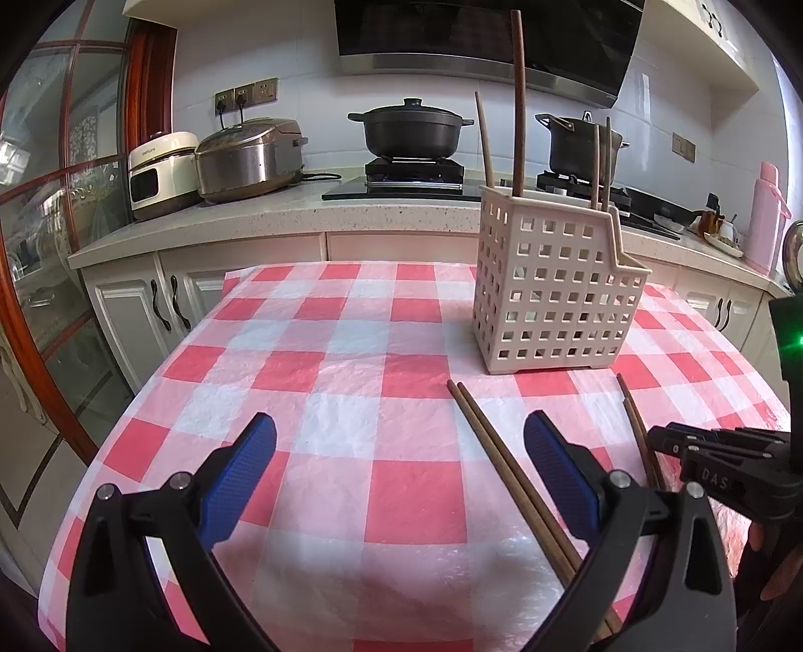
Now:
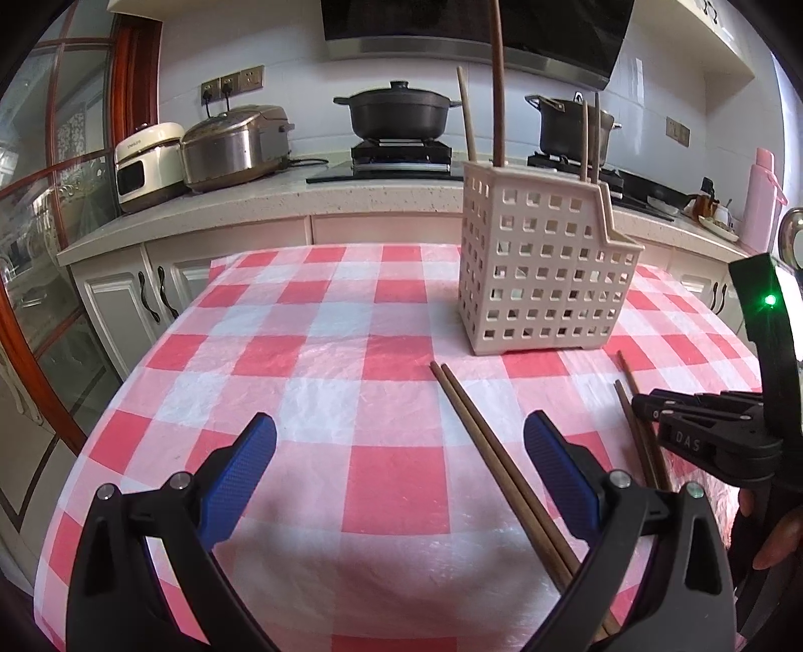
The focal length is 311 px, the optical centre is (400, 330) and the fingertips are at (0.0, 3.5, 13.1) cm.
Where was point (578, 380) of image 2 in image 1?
[587, 398]
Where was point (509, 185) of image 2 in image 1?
[526, 213]
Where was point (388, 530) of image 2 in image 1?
[407, 540]
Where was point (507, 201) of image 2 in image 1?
[524, 228]
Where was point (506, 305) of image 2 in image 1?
[520, 327]
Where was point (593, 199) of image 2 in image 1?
[605, 226]
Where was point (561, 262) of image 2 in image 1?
[573, 286]
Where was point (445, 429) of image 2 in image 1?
[462, 445]
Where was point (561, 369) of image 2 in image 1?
[570, 388]
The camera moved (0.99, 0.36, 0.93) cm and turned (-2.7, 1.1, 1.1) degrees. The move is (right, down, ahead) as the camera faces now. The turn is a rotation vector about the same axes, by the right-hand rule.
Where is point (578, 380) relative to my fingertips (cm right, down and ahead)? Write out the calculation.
In image 1: (587, 398)
Lens distortion: too large to triangulate
Estimated depth ~ 22.2 cm
Right of the camera ~ 14.6 cm
Down from the camera ~ 4.1 cm
From the fingertips = (right, down, depth) - fingertips = (14.6, 4.1, 22.2) - (0.0, 3.5, 13.1) = (14.6, 0.6, 9.1) cm
Would the fingertips close on that exact spot? no
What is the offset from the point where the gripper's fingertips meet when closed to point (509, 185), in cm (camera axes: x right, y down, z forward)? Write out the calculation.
In image 1: (526, 213)
Lens distortion: too large to triangulate
Estimated depth ~ 16.9 cm
Right of the camera ~ 6.7 cm
Down from the camera ~ -8.9 cm
From the fingertips = (right, down, depth) - fingertips = (6.7, -8.9, 16.9) - (0.0, 3.5, 13.1) = (6.7, -12.4, 3.8) cm
Would the fingertips close on that exact spot? no
